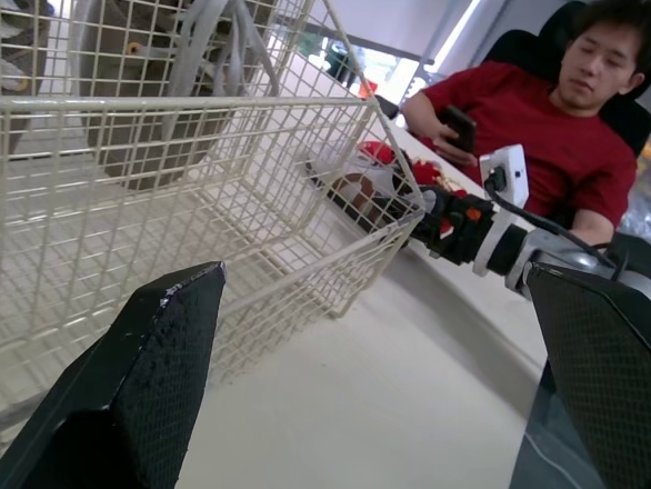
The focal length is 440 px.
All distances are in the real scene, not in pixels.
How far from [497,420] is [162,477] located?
0.37 m

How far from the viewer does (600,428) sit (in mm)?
72

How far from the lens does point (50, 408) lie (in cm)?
5.8

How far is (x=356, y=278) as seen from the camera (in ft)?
1.20

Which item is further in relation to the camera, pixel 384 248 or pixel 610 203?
pixel 610 203

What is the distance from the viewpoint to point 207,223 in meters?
0.37

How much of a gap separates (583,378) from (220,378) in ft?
0.78

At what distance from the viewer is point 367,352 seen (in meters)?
0.36

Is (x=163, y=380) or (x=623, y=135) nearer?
(x=163, y=380)

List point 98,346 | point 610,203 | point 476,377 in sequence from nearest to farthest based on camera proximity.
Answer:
point 98,346 < point 476,377 < point 610,203

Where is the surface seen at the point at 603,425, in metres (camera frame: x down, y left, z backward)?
(0.030, -0.047, -0.072)

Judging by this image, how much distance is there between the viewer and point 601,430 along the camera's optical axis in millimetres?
72

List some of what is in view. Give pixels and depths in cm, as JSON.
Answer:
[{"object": "red shirt", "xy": [532, 120], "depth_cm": 99.9}]

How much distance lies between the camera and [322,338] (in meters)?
0.35

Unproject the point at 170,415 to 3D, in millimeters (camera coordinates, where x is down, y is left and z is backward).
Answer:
(28, 25, -72)

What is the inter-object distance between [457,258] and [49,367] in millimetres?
353

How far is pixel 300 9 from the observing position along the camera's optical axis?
12.77 inches
